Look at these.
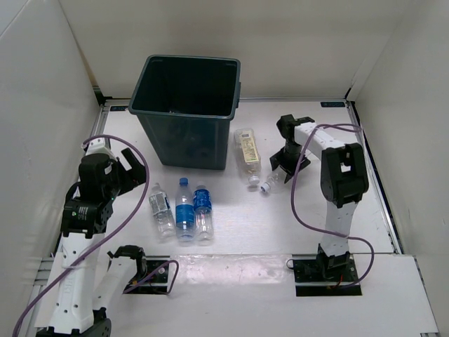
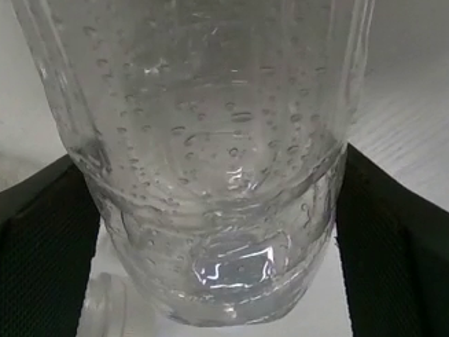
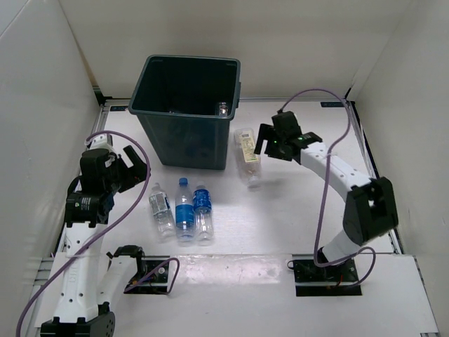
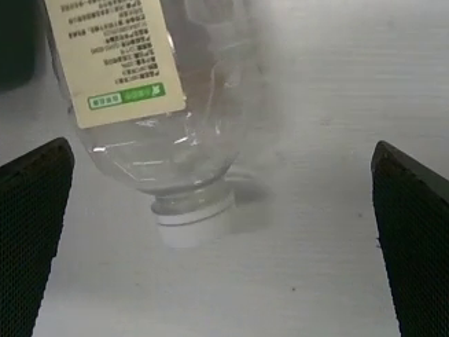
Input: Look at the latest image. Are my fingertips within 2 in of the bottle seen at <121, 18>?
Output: Nope
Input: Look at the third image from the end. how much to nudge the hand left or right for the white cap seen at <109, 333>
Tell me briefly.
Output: My estimate is 1.6 in to the left.
